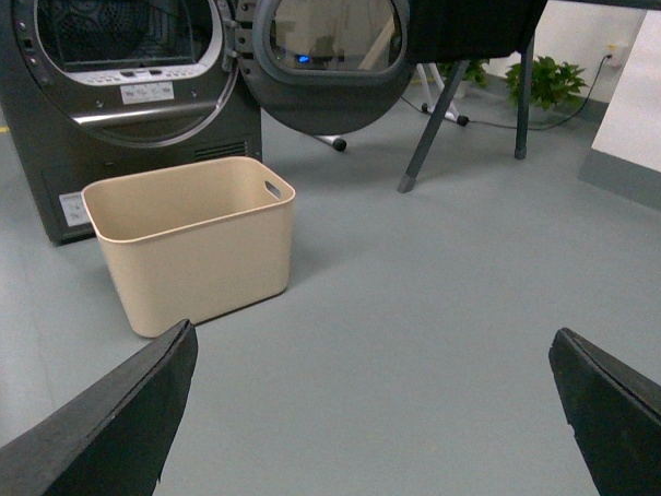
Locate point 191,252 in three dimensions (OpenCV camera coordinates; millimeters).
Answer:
(-251, 9, 789)

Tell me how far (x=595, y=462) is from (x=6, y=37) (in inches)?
44.89

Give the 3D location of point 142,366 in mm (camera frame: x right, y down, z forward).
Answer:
(-35, 22, 80)

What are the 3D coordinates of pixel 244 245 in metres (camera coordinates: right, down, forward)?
(-0.167, -0.005, 0.847)

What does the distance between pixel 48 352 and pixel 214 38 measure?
806 millimetres

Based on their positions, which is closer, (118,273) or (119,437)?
(119,437)

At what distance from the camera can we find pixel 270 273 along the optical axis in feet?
3.035

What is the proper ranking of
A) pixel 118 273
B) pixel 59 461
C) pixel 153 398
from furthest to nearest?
pixel 118 273, pixel 153 398, pixel 59 461

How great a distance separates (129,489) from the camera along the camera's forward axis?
0.075 meters

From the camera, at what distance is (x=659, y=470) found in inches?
2.81

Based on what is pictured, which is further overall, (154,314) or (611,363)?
(154,314)

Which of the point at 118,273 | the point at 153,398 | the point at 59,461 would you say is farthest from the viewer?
the point at 118,273

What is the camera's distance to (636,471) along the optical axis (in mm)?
76

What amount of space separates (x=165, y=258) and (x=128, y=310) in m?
0.140

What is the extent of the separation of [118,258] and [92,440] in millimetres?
749

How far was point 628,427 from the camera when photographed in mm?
77

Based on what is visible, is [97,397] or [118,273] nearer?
[97,397]

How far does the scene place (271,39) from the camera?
1084 millimetres

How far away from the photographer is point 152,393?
0.079 m

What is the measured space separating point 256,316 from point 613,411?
885 millimetres

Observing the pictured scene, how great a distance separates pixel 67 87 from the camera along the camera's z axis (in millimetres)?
951

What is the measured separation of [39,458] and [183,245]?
74.6 cm

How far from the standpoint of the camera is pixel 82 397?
2.79 inches
